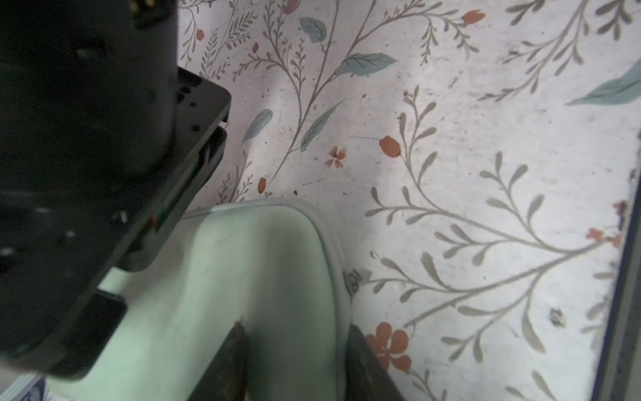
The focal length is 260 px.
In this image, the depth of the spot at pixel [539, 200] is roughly 9.8 cm.
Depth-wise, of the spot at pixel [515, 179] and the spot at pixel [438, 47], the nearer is the spot at pixel [515, 179].
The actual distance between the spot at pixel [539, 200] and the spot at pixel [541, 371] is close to 5.2 cm.
